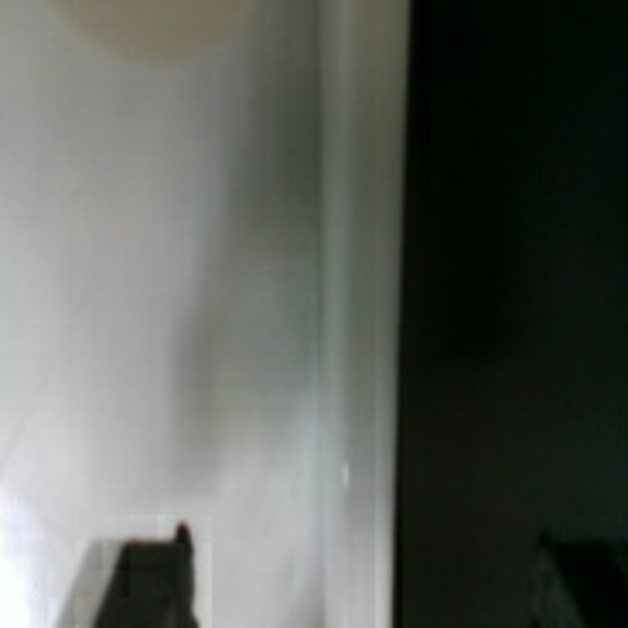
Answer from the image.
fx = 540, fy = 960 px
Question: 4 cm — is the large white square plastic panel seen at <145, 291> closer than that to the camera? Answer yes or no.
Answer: No

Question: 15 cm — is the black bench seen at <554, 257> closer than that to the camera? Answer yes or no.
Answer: Yes

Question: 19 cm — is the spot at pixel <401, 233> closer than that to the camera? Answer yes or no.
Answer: Yes

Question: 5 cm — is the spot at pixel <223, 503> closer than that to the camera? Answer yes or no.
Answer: No

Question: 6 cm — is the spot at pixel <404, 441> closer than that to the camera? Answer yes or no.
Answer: No

